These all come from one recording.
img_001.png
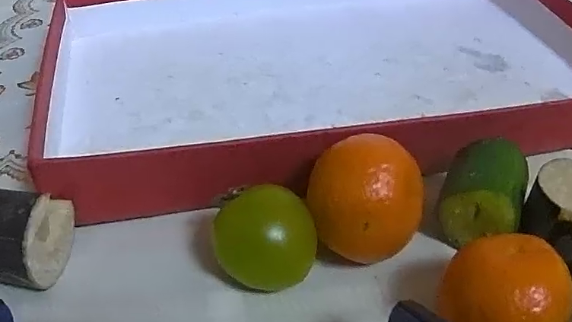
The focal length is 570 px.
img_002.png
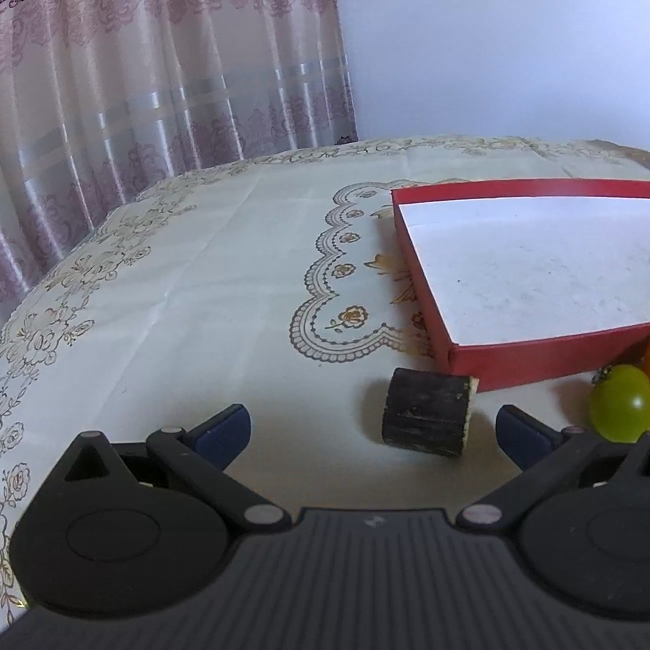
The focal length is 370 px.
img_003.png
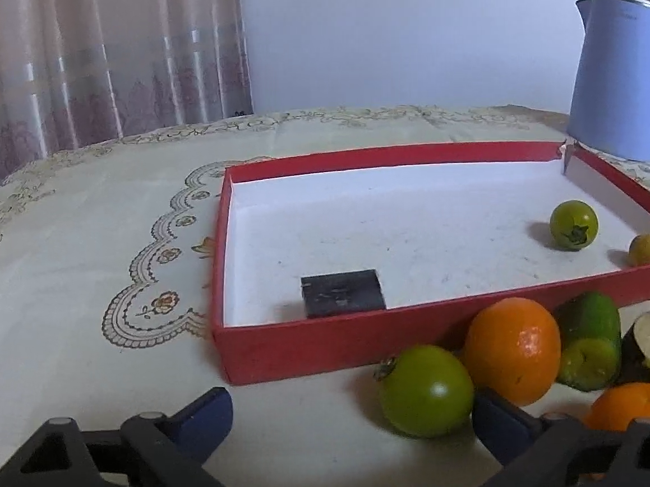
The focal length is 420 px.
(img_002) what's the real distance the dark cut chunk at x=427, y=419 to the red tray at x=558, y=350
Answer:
69 millimeters
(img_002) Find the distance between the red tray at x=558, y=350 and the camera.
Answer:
152 millimeters
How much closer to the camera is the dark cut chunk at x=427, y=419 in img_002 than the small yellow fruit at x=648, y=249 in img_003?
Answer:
85 millimeters
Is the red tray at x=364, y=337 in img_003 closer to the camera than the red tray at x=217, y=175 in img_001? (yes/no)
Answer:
yes
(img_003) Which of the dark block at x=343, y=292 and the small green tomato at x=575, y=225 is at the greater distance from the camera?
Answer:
the small green tomato
